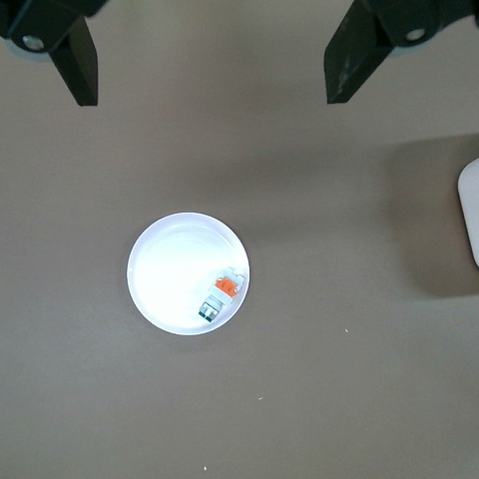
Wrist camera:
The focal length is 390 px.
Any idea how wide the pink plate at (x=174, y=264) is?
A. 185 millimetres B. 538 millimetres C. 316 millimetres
A. 185 millimetres

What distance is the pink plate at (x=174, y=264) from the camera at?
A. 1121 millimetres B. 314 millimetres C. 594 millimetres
C. 594 millimetres

